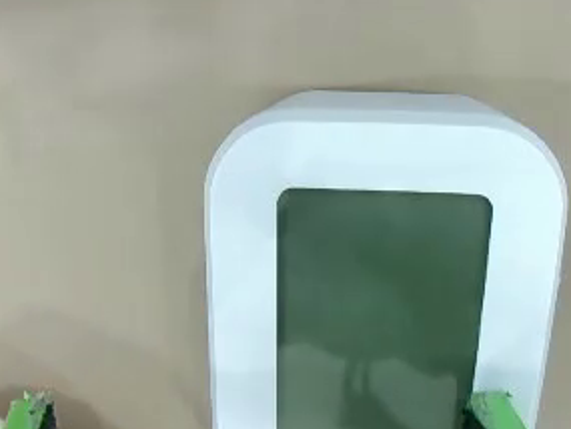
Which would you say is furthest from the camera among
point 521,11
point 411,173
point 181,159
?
point 181,159

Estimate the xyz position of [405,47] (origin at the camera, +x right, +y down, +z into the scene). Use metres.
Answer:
(0.029, -0.040, 0.171)

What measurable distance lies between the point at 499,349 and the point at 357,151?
4.9 cm

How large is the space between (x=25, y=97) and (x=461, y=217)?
12.1 centimetres

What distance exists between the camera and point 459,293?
0.138 metres

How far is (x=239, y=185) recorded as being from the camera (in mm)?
138

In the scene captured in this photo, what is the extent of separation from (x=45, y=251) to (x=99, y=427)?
0.194ft

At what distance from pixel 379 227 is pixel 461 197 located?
0.017 metres

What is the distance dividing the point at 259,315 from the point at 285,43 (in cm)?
6.9

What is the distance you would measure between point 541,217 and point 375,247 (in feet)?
0.106

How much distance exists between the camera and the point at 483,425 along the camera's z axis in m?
0.128

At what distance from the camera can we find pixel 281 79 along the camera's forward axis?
17.7 cm

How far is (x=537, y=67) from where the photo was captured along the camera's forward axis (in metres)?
0.169

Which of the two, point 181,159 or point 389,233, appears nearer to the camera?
point 389,233

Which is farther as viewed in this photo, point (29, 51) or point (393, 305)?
point (29, 51)

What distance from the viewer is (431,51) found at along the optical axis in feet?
0.561

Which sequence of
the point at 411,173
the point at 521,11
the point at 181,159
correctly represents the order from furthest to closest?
the point at 181,159 > the point at 521,11 > the point at 411,173

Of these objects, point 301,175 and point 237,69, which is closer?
point 301,175

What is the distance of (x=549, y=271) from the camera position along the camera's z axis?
5.30 inches

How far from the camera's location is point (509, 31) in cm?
16.7

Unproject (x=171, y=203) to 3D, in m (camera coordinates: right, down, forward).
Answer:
(-0.030, -0.003, 0.190)

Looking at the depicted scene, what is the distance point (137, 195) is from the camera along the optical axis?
0.191 meters

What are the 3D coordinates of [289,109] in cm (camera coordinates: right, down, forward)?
(0.1, -2.0, 13.6)
